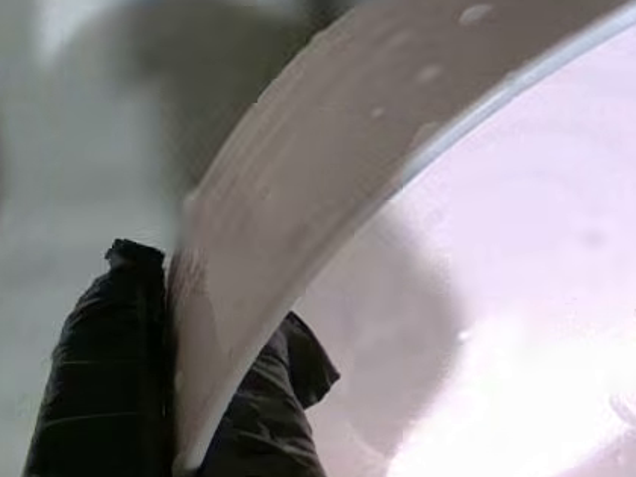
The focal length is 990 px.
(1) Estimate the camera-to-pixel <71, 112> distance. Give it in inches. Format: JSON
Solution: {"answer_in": 13.9}
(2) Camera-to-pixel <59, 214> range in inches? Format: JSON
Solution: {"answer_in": 13.6}
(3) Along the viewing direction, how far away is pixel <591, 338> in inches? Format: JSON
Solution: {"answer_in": 7.0}
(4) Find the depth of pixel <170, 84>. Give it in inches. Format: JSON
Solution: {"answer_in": 14.7}
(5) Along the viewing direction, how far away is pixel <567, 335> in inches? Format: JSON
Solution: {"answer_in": 6.9}
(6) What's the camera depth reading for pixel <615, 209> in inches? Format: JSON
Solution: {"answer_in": 6.5}
